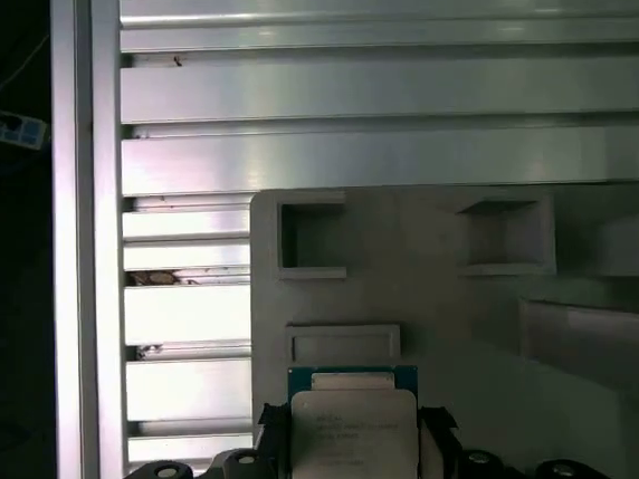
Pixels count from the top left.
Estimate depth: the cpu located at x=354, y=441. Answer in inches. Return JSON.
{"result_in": 5.5}

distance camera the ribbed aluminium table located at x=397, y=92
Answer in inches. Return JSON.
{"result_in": 9.6}

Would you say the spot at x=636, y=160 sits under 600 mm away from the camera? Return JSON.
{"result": true}

